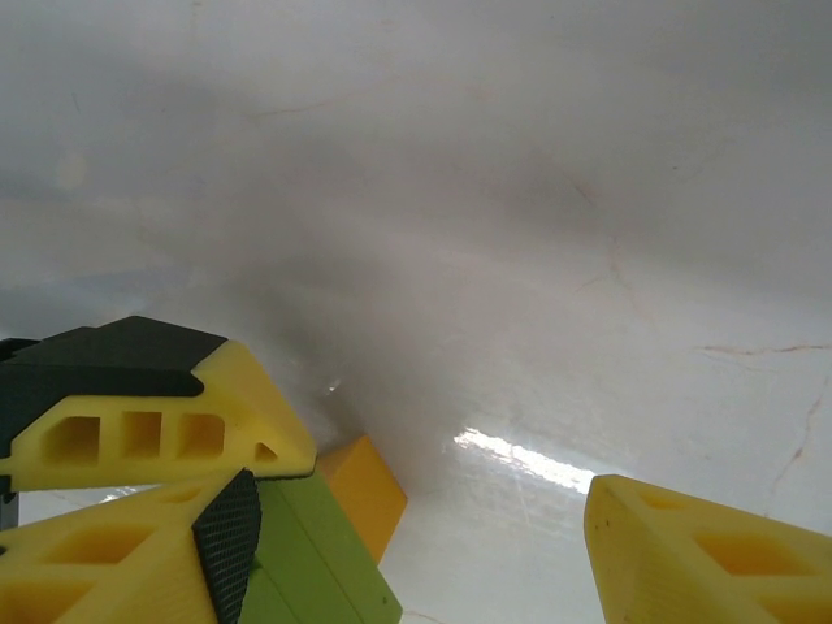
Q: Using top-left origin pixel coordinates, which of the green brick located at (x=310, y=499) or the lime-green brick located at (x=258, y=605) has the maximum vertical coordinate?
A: the lime-green brick
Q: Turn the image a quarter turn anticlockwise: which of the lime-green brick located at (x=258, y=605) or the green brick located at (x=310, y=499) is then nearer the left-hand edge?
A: the green brick
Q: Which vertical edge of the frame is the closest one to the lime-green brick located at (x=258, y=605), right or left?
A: left
